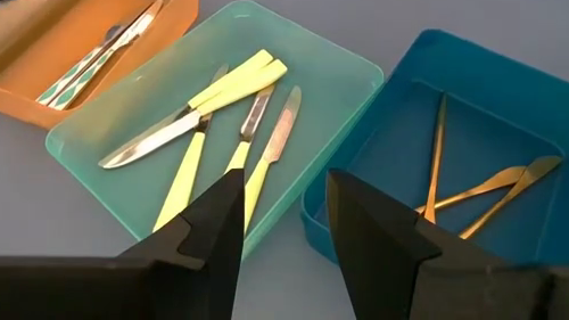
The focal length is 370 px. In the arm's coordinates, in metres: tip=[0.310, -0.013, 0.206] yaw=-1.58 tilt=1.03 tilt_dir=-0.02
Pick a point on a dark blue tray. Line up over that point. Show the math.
Dark blue tray: pixel (524, 115)
Where the gripper would land: below the image
Offset right in the image: about 0.270 m
Offset up in the image: about 0.181 m
Image right, in the arm's axes = (cos(yaw), sin(yaw)) = (cos(-1.58), sin(-1.58)) = (-0.009, -1.000)
Image up, in the arm's axes = (-sin(yaw), cos(yaw)) = (1.000, -0.009)
Move = offset right * image right + offset up * image up = 0.270 * (-0.009, -1.000) + 0.181 * (1.000, -0.009) = (0.179, -0.272) m
Target = tip + move = (0.310, -0.013) + (0.179, -0.272) = (0.489, -0.285) m
Length of the move = sqrt(0.179^2 + (-0.272)^2) = 0.326 m
Lined up before moving (within 0.02 m)? 0.326 >= 0.02, so no
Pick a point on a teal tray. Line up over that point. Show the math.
Teal tray: pixel (339, 80)
Where the gripper would land: below the image
Offset right in the image: about 0.090 m
Offset up in the image: about 0.230 m
Image right, in the arm's axes = (cos(yaw), sin(yaw)) = (cos(-1.58), sin(-1.58)) = (-0.009, -1.000)
Image up, in the arm's axes = (-sin(yaw), cos(yaw)) = (1.000, -0.009)
Move = offset right * image right + offset up * image up = 0.090 * (-0.009, -1.000) + 0.230 * (1.000, -0.009) = (0.229, -0.092) m
Target = tip + move = (0.310, -0.013) + (0.229, -0.092) = (0.539, -0.105) m
Length of the move = sqrt(0.229^2 + (-0.092)^2) = 0.247 m
Lined up before moving (within 0.02 m)? 0.247 >= 0.02, so no
